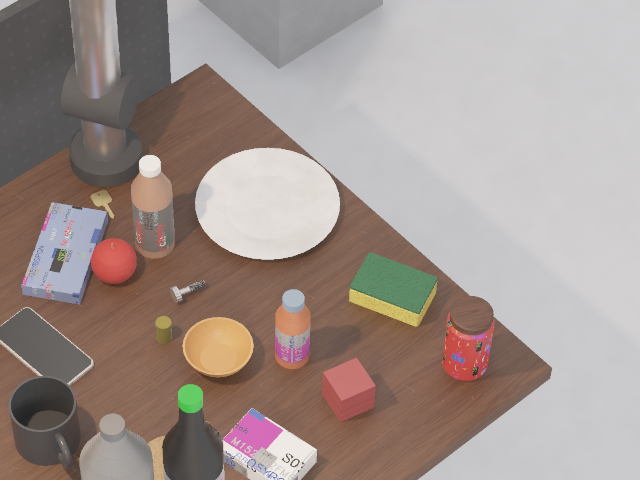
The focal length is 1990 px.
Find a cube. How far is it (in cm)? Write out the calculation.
Location: (348, 389)
Edges: (338, 365), (359, 413)
Size in the image = √((359 − 338)² + (413 − 365)²) = 52 px
Actual size ≈ 7.4 cm
Depth = focal length × actual size ÷ size in the image = 1990 × 7.4 ÷ 52 = 283.2 cm
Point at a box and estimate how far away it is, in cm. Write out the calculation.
Location: (64, 253)
Edges: (37, 243), (90, 261)
Size in the image = √((90 − 37)² + (261 − 243)²) = 56 px
Actual size ≈ 8.3 cm
Depth = focal length × actual size ÷ size in the image = 1990 × 8.3 ÷ 56 = 294.9 cm
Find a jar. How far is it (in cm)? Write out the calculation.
Location: (468, 338)
Edges: (445, 334), (491, 341)
Size in the image = √((491 − 445)² + (341 − 334)²) = 47 px
Actual size ≈ 6.4 cm
Depth = focal length × actual size ÷ size in the image = 1990 × 6.4 ÷ 47 = 271.0 cm
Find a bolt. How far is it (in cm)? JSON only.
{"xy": [184, 291], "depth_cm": 282.5}
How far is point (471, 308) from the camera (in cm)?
268.6
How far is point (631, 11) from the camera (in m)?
4.193
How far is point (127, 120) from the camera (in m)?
2.885
